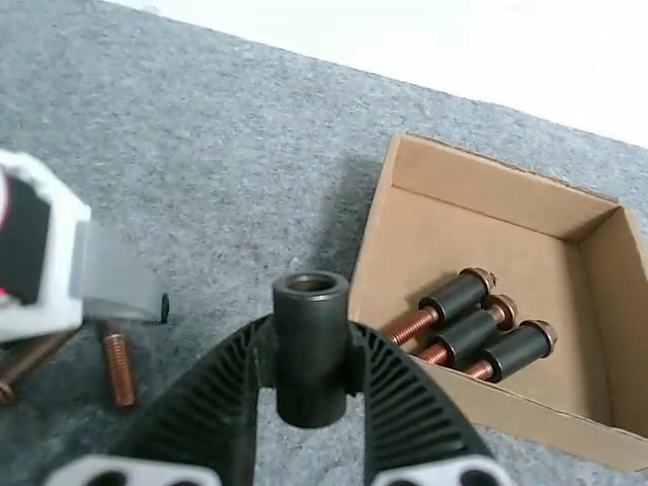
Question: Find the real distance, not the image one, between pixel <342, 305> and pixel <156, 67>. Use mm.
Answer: It comes to 319 mm.

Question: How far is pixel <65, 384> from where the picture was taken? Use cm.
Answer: Roughly 18.3 cm.

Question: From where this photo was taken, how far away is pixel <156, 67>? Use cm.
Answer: It's roughly 35.0 cm from the lens.

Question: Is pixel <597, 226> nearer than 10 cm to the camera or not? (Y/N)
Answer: N

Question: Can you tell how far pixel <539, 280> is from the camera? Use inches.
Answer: The camera is 11.1 in from pixel <539, 280>.

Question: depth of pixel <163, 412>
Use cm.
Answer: 8.2 cm.

